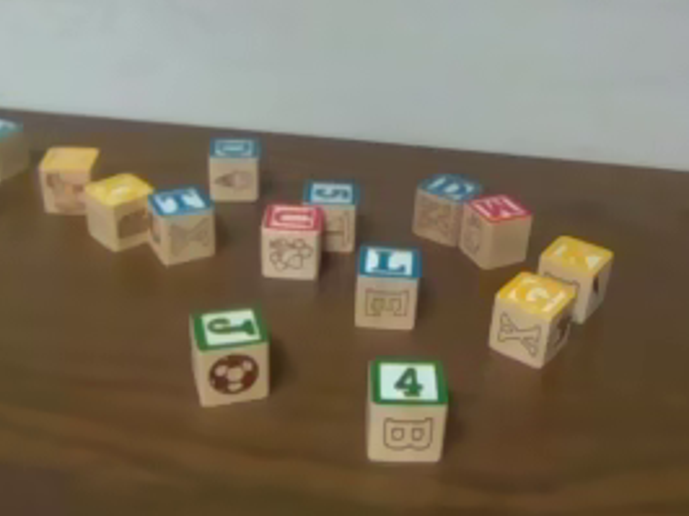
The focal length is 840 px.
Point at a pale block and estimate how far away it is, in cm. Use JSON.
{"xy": [578, 263], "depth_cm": 43.1}
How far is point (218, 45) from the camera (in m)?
0.60
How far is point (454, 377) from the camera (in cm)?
39.3
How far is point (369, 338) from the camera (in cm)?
41.5
